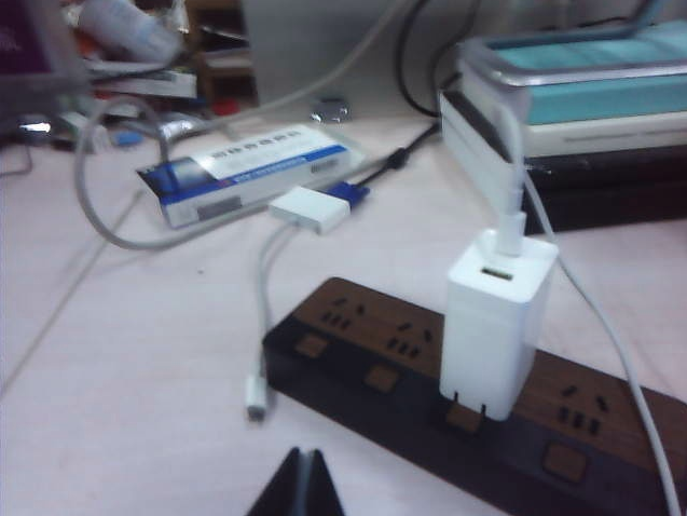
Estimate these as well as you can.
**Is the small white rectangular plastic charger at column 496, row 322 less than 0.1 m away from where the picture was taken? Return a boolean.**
False

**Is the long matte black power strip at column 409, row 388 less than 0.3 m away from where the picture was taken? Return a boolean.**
True

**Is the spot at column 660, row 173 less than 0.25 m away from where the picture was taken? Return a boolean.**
False

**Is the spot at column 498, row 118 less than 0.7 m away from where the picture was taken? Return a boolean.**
True

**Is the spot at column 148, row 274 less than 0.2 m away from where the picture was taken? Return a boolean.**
False

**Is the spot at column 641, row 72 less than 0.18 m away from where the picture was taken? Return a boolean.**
False

